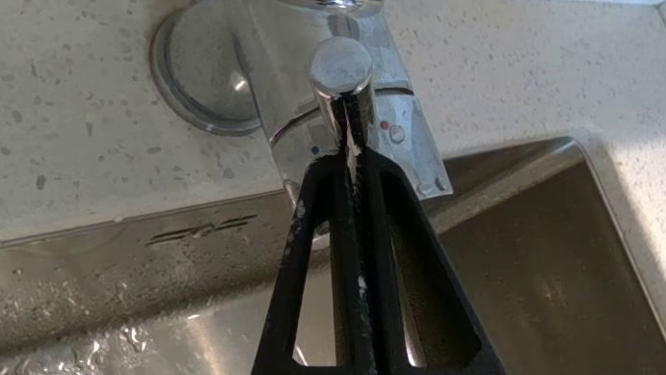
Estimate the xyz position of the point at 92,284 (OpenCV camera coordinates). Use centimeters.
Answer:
(-10.9, 4.4, 27.7)

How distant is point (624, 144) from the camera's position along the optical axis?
1.368ft

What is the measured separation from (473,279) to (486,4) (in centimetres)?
19.7

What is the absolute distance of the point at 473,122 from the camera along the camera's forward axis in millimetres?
333

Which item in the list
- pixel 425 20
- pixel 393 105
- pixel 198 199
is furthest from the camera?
pixel 425 20

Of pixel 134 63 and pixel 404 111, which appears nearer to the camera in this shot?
pixel 404 111

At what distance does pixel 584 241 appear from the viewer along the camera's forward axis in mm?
415

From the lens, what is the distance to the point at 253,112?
0.791 feet

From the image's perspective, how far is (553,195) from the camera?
42.2 cm

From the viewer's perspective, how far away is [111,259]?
25.1 centimetres

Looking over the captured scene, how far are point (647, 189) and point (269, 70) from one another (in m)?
0.318

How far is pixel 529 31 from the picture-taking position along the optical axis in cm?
40.0

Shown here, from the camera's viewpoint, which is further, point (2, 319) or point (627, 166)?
point (627, 166)

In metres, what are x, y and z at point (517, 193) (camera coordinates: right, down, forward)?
(0.125, 0.004, 0.437)

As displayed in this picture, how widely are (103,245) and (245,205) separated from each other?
0.186 feet

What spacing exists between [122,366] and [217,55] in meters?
0.261

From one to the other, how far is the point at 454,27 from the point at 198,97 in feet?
0.584

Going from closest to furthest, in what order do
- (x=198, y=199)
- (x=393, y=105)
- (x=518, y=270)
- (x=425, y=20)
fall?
1. (x=393, y=105)
2. (x=198, y=199)
3. (x=425, y=20)
4. (x=518, y=270)

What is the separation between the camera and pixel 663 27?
20.45 inches

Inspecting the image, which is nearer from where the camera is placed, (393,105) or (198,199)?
(393,105)

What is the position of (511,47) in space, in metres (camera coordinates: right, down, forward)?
(0.105, -0.083, 0.381)

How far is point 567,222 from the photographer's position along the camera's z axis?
0.419 m

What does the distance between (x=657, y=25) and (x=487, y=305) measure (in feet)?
0.865
